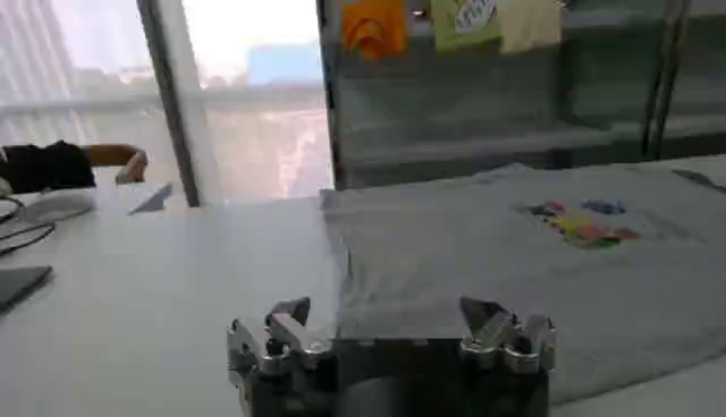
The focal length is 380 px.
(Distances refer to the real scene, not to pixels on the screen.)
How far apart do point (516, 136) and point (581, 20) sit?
37.5cm

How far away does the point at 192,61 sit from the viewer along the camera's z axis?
160.2 centimetres

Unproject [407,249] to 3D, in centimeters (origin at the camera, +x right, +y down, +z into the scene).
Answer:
(5.0, 4.2, 42.6)

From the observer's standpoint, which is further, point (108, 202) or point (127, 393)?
point (108, 202)

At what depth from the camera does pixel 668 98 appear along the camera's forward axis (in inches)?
42.79

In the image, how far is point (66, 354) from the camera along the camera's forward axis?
0.990 ft

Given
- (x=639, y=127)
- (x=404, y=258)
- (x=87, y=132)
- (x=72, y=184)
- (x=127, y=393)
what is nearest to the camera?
(x=127, y=393)

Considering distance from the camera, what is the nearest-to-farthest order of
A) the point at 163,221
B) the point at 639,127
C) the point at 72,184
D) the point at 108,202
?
the point at 163,221
the point at 108,202
the point at 639,127
the point at 72,184

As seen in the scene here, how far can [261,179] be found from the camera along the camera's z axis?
178.5cm

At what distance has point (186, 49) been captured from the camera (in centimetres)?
158.4

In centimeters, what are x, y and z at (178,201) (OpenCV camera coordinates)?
(-90.2, -5.9, 181.3)

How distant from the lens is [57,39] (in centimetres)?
155.8

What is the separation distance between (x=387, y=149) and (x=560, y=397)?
3.403ft

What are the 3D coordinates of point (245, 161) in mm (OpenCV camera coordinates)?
(-556, -243, 1754)

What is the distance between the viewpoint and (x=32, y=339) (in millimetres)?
323

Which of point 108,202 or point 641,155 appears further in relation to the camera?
point 641,155

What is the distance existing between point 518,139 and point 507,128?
0.587 feet

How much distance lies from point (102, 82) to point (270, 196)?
87.1 cm

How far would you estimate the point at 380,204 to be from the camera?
1.854 ft

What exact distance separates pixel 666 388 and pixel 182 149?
184.4 cm

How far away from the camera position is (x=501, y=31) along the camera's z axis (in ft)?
3.52

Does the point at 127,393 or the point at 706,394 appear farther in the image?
the point at 127,393

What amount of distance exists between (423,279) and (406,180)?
122.3 centimetres
